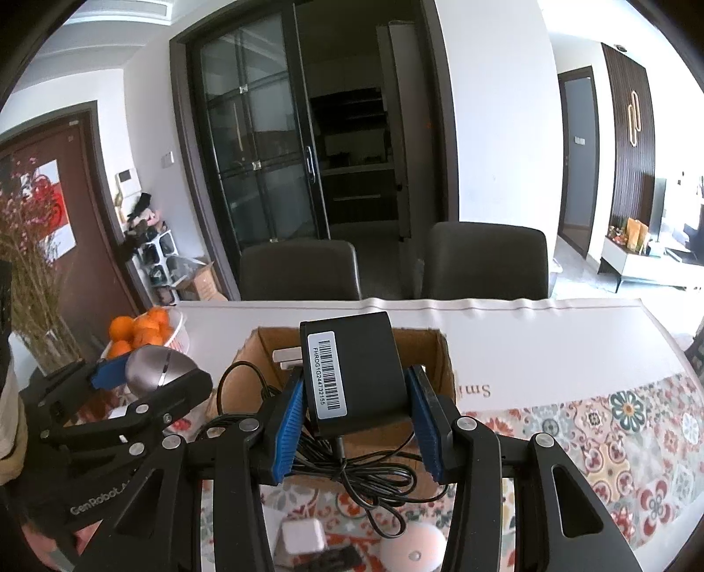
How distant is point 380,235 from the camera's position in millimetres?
2899

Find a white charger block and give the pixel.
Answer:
[303, 537]

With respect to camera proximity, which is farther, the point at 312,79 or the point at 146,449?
the point at 312,79

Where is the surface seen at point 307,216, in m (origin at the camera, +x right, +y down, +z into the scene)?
(-0.278, -0.496, 1.491)

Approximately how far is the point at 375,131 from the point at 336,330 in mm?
3307

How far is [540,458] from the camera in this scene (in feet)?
0.185

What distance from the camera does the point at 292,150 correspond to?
1.281m

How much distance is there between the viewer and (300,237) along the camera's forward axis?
62.14 inches

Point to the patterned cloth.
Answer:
[616,430]

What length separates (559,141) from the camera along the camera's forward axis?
34.70 inches

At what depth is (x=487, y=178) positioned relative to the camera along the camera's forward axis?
110.0 cm

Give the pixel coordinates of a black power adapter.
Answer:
[352, 373]

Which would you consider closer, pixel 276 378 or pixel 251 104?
pixel 276 378

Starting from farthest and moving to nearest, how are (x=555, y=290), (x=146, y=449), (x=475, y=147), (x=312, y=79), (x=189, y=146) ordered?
(x=312, y=79) > (x=555, y=290) > (x=189, y=146) > (x=475, y=147) > (x=146, y=449)

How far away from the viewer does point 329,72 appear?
2.312 metres

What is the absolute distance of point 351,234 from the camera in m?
3.017

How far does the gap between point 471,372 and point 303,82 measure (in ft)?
4.827

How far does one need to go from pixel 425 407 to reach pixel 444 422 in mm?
10

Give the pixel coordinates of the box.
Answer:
(433, 346)

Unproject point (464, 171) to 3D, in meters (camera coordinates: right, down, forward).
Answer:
(0.514, -0.621, 1.103)

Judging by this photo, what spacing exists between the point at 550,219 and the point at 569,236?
7.332 feet
